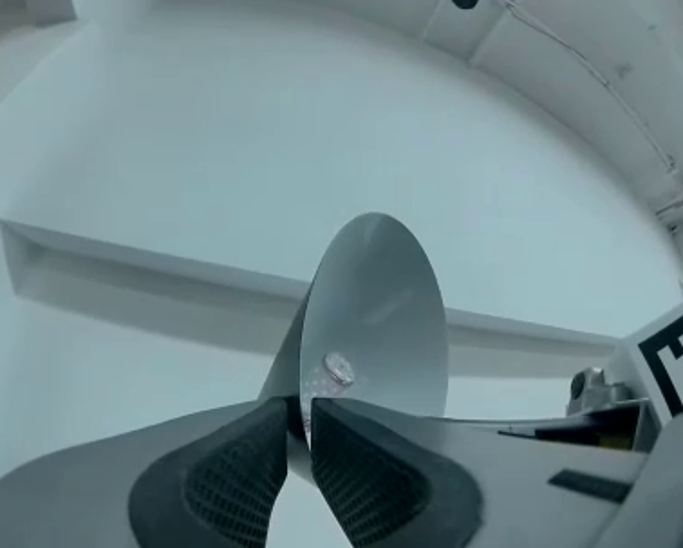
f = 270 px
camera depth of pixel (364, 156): 29.1 in
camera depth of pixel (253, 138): 25.1 in
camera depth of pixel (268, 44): 32.6 in
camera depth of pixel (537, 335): 35.7 in
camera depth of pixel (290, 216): 23.2 in
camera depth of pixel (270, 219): 22.4 in
